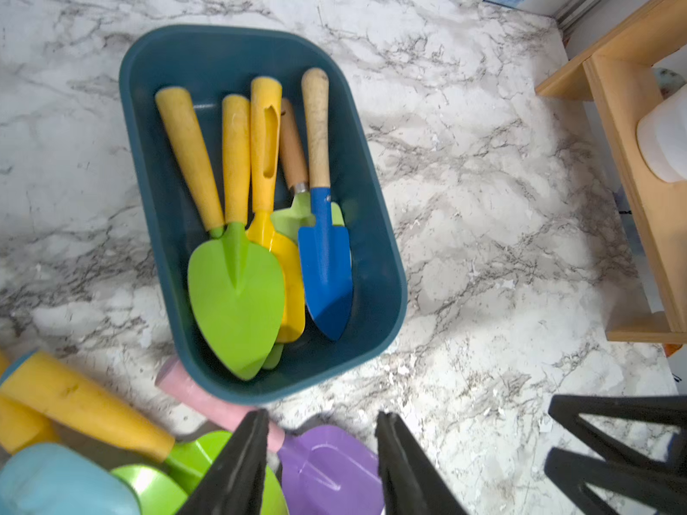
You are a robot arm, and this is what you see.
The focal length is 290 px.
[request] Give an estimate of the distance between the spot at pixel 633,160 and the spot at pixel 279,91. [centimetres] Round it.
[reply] 45 cm
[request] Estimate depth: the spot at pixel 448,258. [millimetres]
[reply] 341 mm
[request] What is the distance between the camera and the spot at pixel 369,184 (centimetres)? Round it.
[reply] 24 cm
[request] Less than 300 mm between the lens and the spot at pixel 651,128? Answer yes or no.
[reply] no
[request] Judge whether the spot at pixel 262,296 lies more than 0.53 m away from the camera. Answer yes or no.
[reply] no
